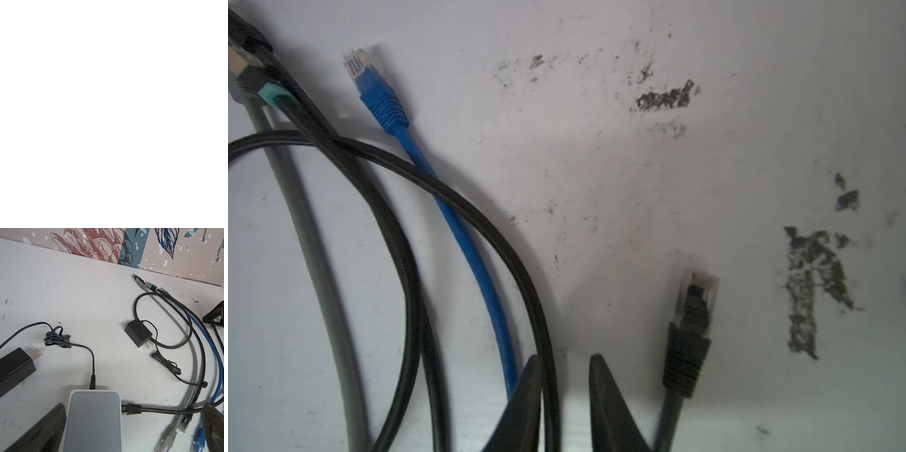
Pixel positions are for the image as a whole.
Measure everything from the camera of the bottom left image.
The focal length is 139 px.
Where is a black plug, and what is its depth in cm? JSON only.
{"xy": [129, 408], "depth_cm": 20.3}
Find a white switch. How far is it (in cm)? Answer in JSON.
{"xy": [94, 422], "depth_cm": 17.2}
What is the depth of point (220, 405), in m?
0.280
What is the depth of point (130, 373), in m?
0.254
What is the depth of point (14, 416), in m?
0.167
